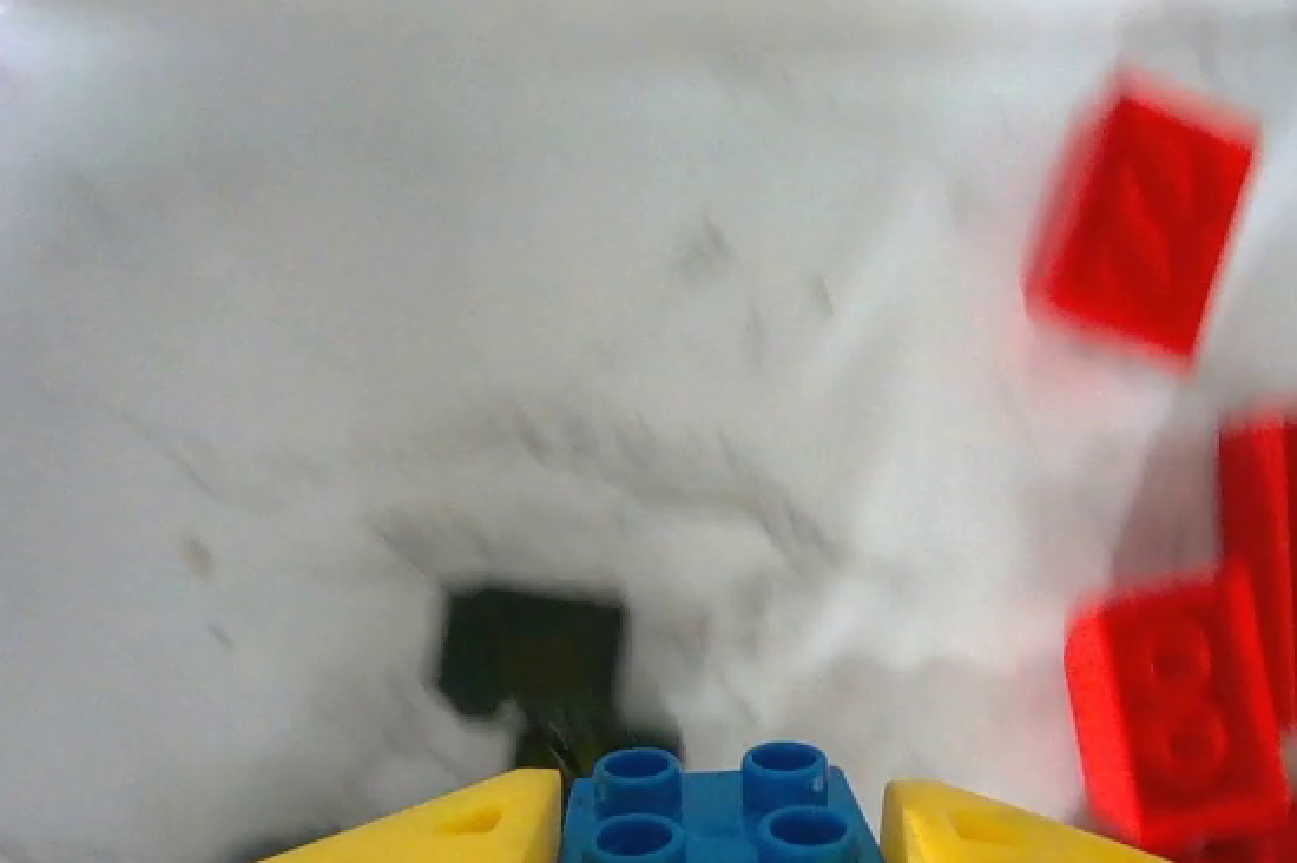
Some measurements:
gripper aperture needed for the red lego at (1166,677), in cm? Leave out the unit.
3.6
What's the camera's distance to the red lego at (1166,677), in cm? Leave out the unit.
17.7
